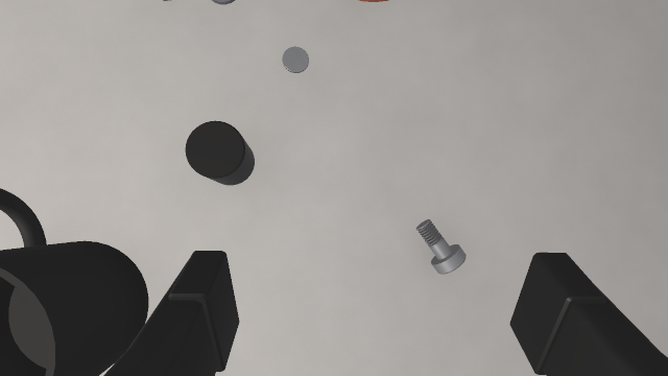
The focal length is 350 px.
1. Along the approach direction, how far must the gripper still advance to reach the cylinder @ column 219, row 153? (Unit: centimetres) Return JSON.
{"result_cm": 11.2}
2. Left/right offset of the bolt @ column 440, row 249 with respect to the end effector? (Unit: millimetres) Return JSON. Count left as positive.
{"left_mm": -59}
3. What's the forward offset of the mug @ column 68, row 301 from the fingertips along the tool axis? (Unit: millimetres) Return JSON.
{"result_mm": 43}
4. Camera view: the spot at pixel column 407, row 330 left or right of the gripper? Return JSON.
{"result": "right"}
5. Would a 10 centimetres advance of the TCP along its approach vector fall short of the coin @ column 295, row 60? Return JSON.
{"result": true}
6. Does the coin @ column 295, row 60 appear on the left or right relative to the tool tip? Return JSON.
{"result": "left"}
